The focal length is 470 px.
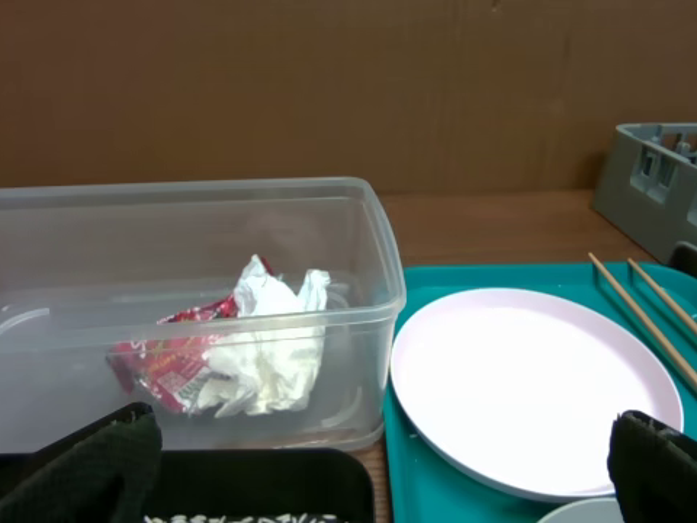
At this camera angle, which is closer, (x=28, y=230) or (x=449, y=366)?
(x=449, y=366)

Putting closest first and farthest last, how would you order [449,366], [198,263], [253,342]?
[253,342] < [449,366] < [198,263]

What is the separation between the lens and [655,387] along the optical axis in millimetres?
291

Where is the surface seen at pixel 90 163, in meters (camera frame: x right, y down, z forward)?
(-0.300, -0.114, 0.575)

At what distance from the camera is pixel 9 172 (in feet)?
1.894

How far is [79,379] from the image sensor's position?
0.751 feet

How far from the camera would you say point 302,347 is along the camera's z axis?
25.0cm

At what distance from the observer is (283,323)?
0.228m

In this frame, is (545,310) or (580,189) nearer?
(545,310)

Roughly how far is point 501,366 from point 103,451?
0.294 m

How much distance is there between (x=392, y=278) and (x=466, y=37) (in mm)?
388

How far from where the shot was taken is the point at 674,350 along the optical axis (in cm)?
32.4

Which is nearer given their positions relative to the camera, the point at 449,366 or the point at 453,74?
the point at 449,366

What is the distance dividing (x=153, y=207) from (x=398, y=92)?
1.027ft

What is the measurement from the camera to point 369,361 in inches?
10.06

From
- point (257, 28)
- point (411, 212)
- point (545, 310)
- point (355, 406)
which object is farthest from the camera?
point (411, 212)

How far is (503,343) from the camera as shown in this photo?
34.9 cm

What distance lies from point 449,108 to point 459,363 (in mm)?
349

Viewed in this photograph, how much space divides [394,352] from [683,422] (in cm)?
19.3

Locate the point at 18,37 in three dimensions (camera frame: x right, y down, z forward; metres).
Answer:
(-0.334, -0.228, 0.505)

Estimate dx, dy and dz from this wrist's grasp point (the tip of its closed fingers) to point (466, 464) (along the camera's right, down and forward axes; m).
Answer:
(0.057, 0.076, 0.154)

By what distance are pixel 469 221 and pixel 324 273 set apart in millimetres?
238

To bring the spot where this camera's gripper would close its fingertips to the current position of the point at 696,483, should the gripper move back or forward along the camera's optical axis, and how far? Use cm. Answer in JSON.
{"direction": "back", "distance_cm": 2.9}

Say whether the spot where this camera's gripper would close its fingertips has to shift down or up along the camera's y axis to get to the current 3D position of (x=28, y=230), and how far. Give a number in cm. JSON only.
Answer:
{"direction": "up", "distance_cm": 5.7}

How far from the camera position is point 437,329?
352 millimetres

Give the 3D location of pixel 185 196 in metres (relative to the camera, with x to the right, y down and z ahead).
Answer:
(-0.125, -0.050, 0.373)

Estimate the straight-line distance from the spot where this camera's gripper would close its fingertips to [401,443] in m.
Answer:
0.198
